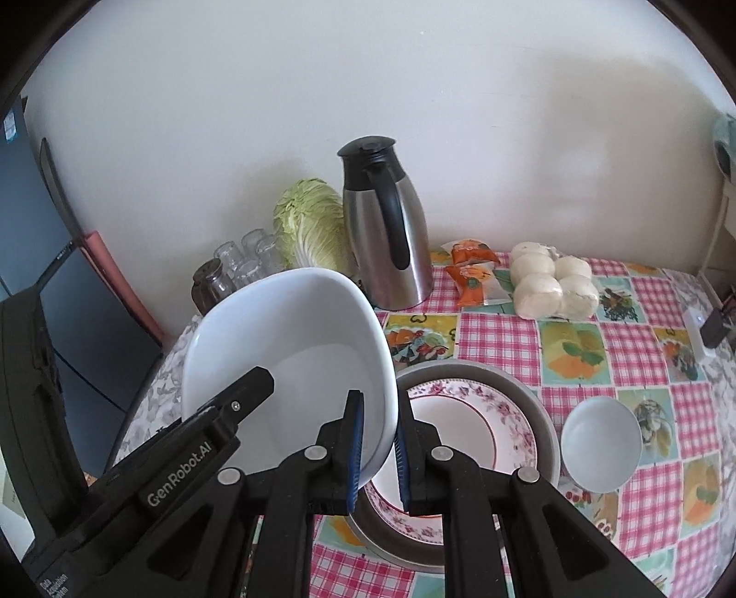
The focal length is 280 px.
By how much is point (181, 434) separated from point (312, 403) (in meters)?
0.090

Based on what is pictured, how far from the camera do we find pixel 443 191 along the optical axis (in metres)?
0.513

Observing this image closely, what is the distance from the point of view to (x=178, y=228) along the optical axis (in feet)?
2.466

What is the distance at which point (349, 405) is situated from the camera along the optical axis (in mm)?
103

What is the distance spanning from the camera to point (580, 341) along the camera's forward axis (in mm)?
335

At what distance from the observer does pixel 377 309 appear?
49.2 cm

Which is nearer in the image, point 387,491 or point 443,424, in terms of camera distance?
point 387,491

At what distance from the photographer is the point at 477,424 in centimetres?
27.5

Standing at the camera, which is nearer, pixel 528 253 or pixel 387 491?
pixel 387 491

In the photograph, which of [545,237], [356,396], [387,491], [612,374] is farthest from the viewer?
[545,237]

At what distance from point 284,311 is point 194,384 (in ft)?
0.217

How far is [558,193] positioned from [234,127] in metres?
0.690

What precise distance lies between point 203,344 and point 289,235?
337mm

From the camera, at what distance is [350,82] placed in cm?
40.1

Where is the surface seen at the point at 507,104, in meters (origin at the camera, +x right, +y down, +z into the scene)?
(0.234, -0.341, 0.357)

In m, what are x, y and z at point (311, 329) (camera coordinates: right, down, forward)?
(-0.030, 0.016, 0.149)

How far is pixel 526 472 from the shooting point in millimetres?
58

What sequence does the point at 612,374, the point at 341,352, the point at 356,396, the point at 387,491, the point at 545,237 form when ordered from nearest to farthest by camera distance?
the point at 356,396
the point at 341,352
the point at 387,491
the point at 612,374
the point at 545,237

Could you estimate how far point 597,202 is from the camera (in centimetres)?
40.5

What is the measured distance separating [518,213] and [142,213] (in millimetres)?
1138

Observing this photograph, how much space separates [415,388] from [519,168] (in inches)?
17.13

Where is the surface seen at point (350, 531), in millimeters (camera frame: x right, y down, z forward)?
(-21, 258, 238)

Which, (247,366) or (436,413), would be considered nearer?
(247,366)
